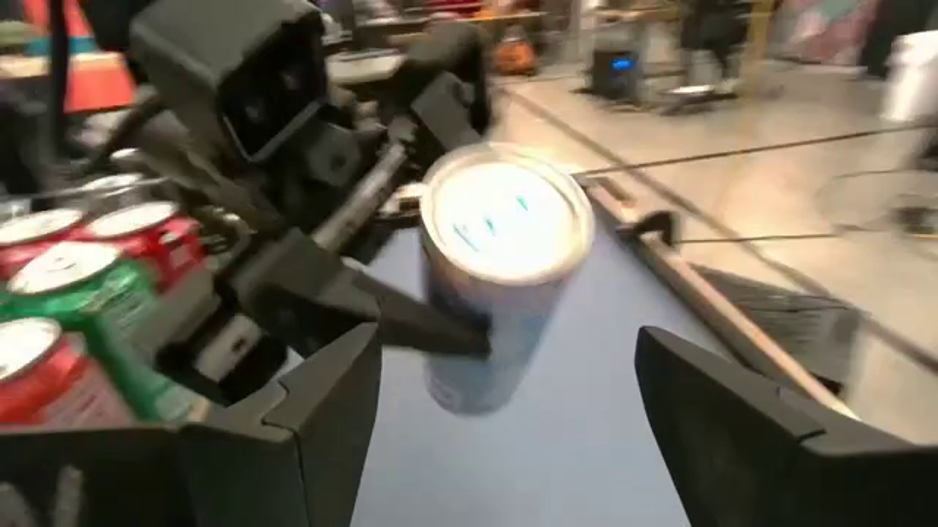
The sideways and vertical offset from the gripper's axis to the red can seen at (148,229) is 23.6 cm to the left and 3.5 cm down.
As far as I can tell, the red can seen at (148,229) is 32.3 cm from the camera.
